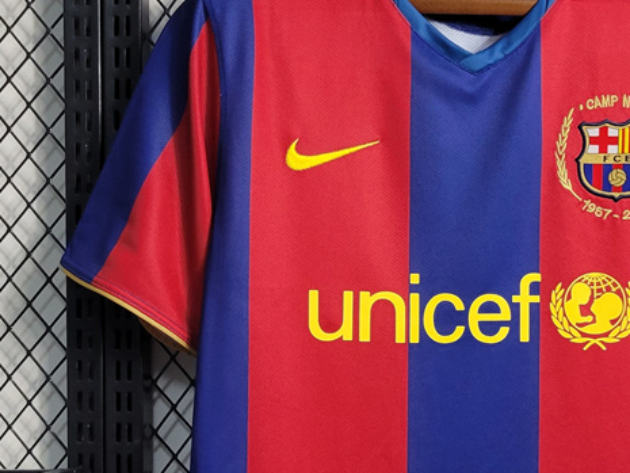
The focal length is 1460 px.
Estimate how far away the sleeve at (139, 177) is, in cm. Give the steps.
Endpoints: (194, 0), (157, 333)
True size ~ 25.8 cm
Apparent size = sqrt((194 - 157)**2 + (333 - 0)**2) = 335 px
Distance from the camera = focal length * true size / apparent size = 1460 * 25.8 / 335 = 112.4 cm
